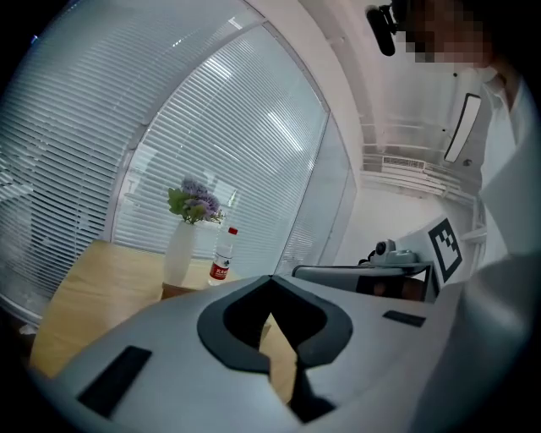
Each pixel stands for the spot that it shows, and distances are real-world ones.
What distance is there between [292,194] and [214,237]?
63.2 cm

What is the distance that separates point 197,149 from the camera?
46.3 centimetres

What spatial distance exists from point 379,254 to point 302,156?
95.8cm

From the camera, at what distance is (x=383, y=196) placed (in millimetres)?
2412

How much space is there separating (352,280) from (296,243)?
1.087 m

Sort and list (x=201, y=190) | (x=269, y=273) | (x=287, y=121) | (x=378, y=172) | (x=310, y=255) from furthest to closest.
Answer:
(x=378, y=172), (x=310, y=255), (x=269, y=273), (x=287, y=121), (x=201, y=190)

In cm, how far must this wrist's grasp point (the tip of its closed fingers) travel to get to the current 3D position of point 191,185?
26.7

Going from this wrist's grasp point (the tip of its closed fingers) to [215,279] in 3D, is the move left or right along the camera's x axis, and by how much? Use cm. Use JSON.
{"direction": "left", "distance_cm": 20.0}

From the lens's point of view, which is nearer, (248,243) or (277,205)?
(248,243)

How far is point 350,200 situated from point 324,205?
127.1cm

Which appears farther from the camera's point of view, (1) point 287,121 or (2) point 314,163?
(2) point 314,163

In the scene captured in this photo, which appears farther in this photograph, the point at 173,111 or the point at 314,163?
the point at 314,163

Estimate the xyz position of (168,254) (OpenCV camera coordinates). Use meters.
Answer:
(-0.262, 0.103, 0.269)

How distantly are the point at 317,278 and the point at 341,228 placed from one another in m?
2.424

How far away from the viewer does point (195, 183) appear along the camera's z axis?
0.266 metres

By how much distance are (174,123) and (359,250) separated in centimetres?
320.8

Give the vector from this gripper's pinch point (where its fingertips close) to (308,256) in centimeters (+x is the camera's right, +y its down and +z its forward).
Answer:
(42.9, 43.3, 130.7)

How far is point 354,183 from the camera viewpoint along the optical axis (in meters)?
2.224

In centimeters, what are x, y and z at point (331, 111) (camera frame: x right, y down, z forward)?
(66.7, -113.7, 108.7)

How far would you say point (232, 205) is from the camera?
0.647m

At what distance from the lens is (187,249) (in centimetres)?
29.0

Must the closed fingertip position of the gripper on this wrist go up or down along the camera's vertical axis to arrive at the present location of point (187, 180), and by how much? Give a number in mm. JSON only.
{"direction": "up", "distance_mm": 131}

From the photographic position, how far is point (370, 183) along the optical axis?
8.588 feet

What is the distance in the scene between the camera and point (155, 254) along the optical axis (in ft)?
1.326

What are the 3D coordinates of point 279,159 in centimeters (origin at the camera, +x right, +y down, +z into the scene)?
(5.6, -36.1, 78.4)

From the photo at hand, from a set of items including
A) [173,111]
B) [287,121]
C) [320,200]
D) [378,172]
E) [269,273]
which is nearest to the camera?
[173,111]

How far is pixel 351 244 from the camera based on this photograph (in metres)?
2.441
